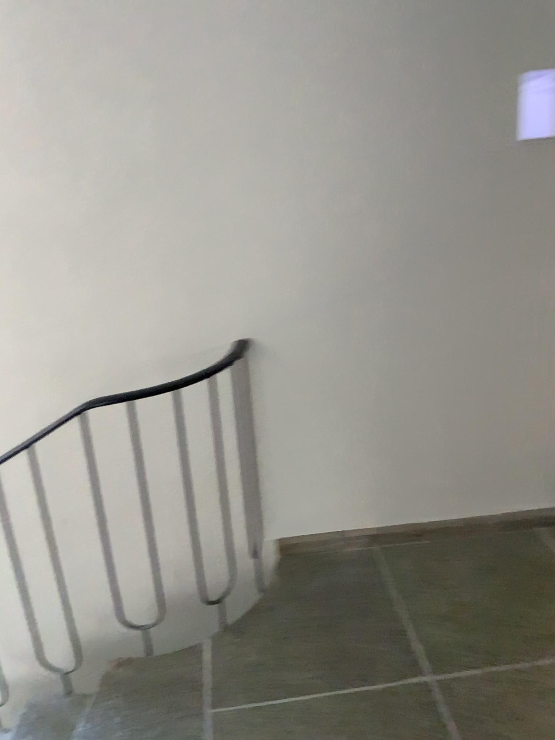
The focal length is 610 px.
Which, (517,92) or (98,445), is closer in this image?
(517,92)

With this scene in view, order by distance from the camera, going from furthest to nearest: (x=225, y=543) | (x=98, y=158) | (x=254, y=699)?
(x=225, y=543), (x=98, y=158), (x=254, y=699)

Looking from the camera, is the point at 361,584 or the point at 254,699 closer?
the point at 254,699

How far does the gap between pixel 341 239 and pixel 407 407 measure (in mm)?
689

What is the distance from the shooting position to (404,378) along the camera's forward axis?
229cm

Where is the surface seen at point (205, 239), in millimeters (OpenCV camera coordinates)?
(-239, -409, 2059)

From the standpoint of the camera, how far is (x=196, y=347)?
2182 mm

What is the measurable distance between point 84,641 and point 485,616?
1.51 meters

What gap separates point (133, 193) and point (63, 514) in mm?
1235

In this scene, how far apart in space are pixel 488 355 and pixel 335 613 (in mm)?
1081

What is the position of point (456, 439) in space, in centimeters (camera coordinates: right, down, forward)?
(70, 30, 238)

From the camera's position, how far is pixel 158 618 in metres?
2.35

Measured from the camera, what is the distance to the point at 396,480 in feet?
7.97

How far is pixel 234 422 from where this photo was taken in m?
2.29

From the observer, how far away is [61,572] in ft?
7.82

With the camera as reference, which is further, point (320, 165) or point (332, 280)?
point (332, 280)

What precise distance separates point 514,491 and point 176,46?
2.05m

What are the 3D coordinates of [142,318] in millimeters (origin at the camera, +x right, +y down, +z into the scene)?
(-467, -152, 2125)

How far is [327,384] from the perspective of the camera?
226 cm

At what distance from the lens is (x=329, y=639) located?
6.61 ft

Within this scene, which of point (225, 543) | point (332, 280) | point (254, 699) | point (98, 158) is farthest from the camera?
point (225, 543)

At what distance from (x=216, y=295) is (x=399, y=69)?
93 cm

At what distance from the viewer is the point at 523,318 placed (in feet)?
7.32
